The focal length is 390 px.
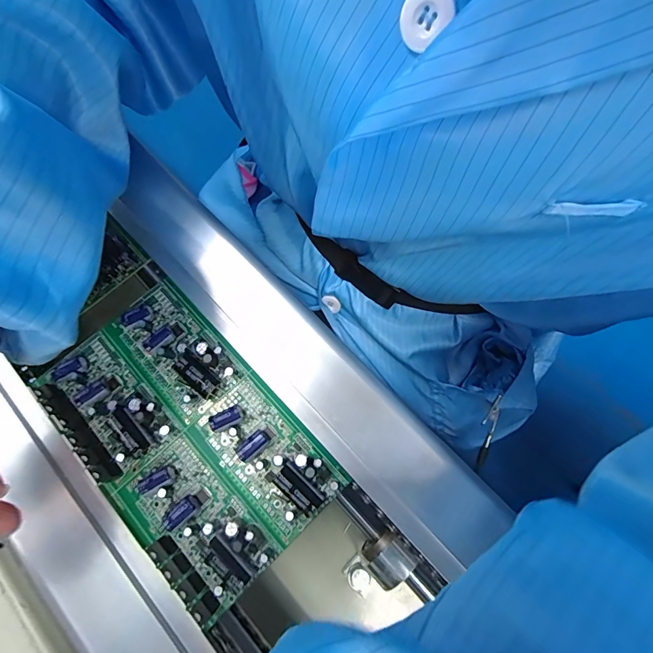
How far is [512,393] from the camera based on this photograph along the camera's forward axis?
365 millimetres

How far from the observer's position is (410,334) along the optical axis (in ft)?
1.153

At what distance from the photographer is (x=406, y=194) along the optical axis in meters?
0.236

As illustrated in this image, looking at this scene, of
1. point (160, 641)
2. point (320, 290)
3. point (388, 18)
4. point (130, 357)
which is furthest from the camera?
point (320, 290)

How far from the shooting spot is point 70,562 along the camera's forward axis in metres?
0.202

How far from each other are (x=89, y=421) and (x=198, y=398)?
6.1 cm

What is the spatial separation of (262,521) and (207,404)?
6.9 centimetres

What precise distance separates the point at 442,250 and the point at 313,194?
9.5 centimetres

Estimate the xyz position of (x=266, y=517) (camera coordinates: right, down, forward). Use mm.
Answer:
(-31, 99, 205)

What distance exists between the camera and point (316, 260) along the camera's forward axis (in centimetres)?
35.2

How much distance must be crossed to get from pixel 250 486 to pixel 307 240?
0.716 ft

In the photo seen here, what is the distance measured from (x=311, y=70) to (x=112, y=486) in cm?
23.3

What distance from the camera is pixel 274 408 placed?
22.3 centimetres

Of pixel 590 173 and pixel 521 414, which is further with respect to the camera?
pixel 521 414

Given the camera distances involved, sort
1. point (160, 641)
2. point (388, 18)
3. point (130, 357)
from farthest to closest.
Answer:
1. point (130, 357)
2. point (160, 641)
3. point (388, 18)

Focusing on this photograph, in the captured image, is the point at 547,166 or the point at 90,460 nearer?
the point at 547,166

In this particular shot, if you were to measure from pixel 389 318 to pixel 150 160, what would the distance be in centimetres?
21.7

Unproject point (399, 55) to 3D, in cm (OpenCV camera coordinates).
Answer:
(2.9, -10.5, 15.3)

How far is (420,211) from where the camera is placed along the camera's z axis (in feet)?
0.785

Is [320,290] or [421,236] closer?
[421,236]

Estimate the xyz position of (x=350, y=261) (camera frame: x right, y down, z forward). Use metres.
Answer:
(0.019, -0.053, 0.319)

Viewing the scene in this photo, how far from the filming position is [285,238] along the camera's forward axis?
37.5cm

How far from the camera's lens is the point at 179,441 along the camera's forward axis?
0.713 ft
